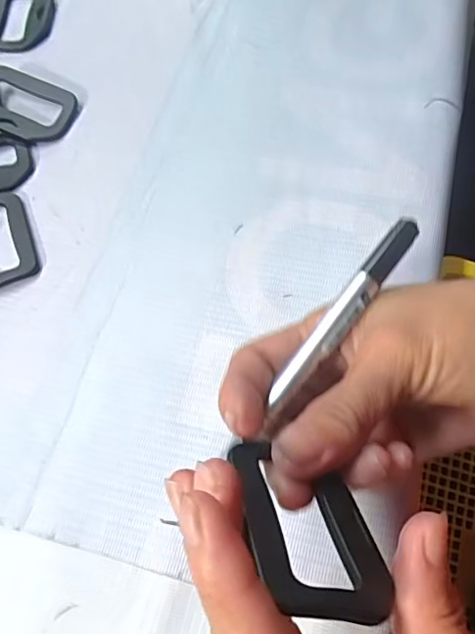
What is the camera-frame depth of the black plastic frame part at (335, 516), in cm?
15.3
